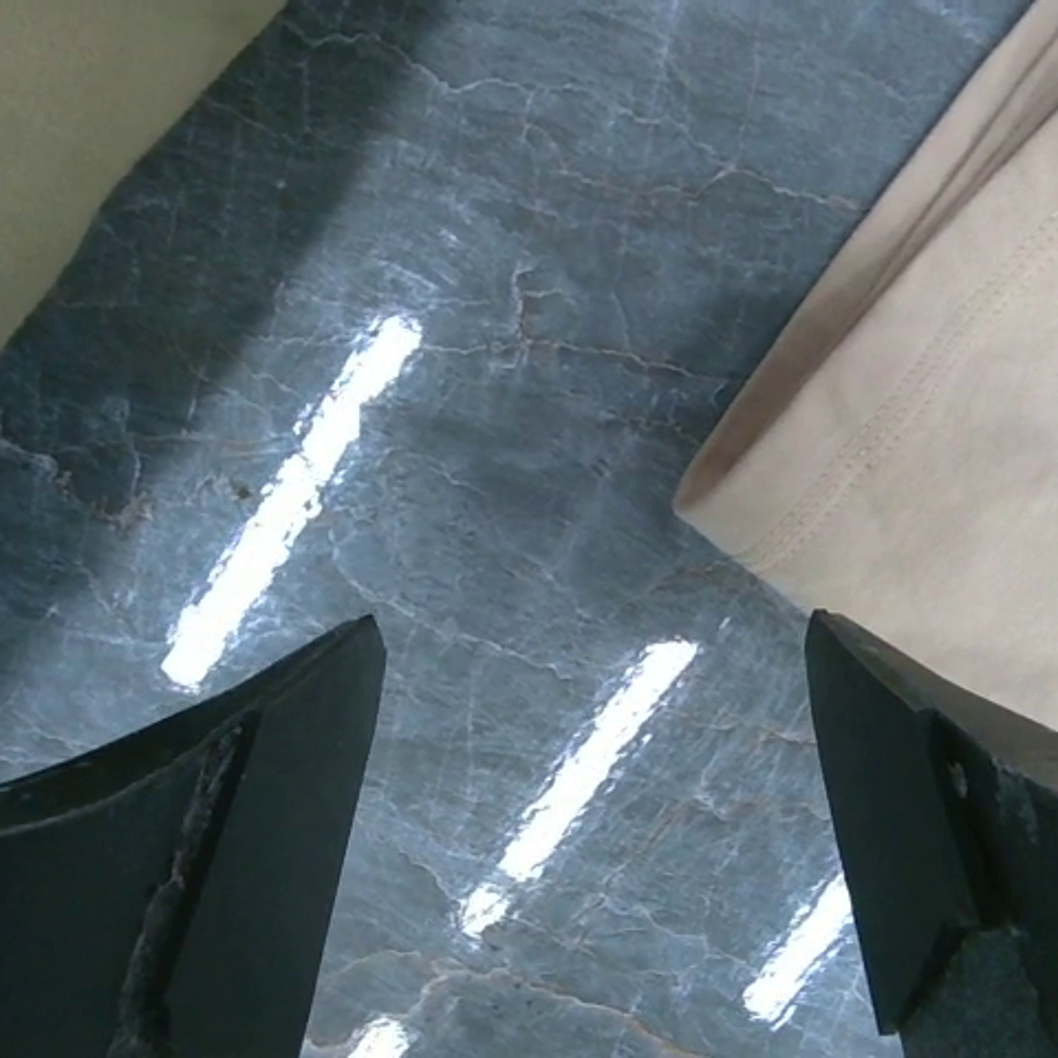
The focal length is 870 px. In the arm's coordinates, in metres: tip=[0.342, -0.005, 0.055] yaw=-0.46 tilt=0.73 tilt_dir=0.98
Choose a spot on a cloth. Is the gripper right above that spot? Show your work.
Cloth: pixel (1008, 450)
Going straight down, the gripper lands at: (571, 583)
Error right in the picture ~ 0.099 m
Error up in the picture ~ 0.029 m
Picture right, in the arm's axes = (cos(yaw), sin(yaw)) = (cos(-0.46), sin(-0.46)) = (0.896, -0.444)
Picture up, in the arm's axes = (-sin(yaw), cos(yaw)) = (0.444, 0.896)
Move = error right * picture right + error up * picture up = 0.099 * (0.896, -0.444) + 0.029 * (0.444, 0.896) = (0.102, -0.018) m
New position = tip + move = (0.342, -0.005) + (0.102, -0.018) = (0.444, -0.023) m
Length of the move = sqrt(0.102**2 + (-0.018)**2) = 0.104 m
Lined up (within 0.02 m)? 0.104 >= 0.02, so no
